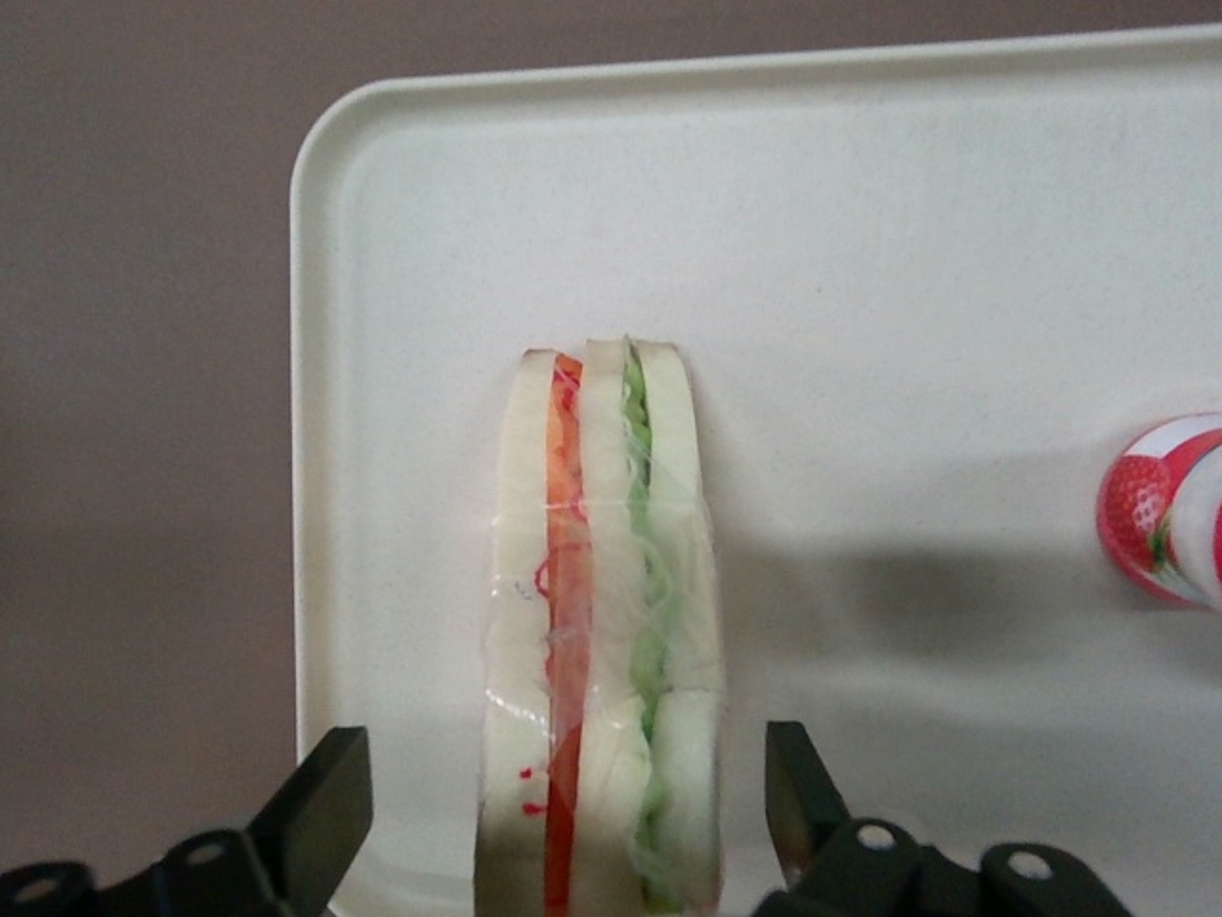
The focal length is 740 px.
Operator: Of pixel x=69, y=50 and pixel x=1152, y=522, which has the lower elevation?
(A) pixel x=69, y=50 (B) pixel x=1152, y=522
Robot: A
